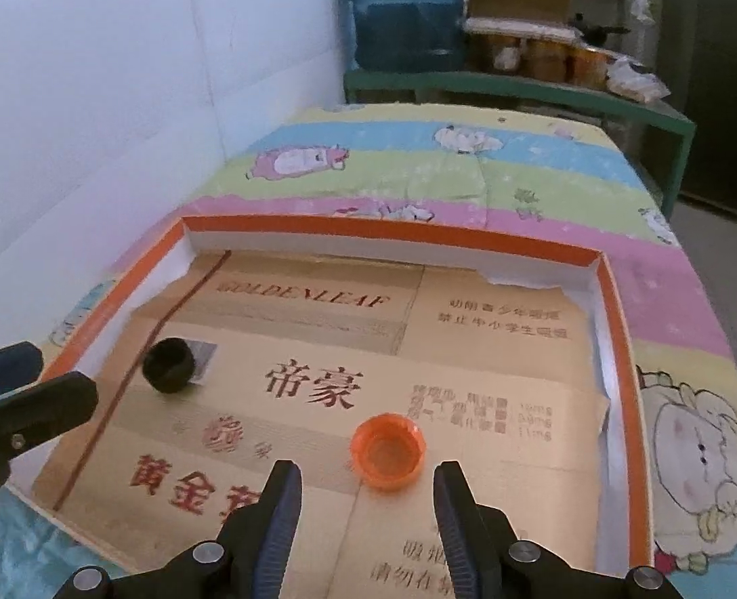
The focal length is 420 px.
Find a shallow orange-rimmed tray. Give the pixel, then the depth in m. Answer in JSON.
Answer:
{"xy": [392, 229], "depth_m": 0.263}

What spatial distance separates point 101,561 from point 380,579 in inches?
5.00

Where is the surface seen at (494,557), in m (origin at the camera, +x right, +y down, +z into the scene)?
(0.025, 0.050, 0.069)

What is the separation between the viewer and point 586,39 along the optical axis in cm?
148.8

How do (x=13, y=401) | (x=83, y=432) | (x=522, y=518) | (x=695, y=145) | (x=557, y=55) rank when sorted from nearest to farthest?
(x=13, y=401) → (x=522, y=518) → (x=83, y=432) → (x=557, y=55) → (x=695, y=145)

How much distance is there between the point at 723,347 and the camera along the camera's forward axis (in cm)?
20.4

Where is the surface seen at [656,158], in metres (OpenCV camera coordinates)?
(1.420, -0.769, 1.658)

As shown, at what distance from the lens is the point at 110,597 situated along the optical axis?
0.05 m

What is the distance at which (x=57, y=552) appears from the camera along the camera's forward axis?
13.3 centimetres

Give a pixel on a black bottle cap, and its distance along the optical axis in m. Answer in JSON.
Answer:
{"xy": [170, 366], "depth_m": 0.202}

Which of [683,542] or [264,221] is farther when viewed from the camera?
[264,221]

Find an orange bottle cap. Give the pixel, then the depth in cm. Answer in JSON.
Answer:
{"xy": [387, 454], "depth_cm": 16.1}

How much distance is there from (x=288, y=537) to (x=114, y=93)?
403mm

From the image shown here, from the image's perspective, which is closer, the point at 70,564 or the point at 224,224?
the point at 70,564

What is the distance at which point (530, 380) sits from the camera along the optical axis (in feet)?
0.63

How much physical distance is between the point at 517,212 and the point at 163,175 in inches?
13.83

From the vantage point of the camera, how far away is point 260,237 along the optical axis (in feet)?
0.96

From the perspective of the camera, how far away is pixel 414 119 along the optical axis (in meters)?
0.55

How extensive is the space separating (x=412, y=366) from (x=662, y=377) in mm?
146

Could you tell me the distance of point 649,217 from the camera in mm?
334
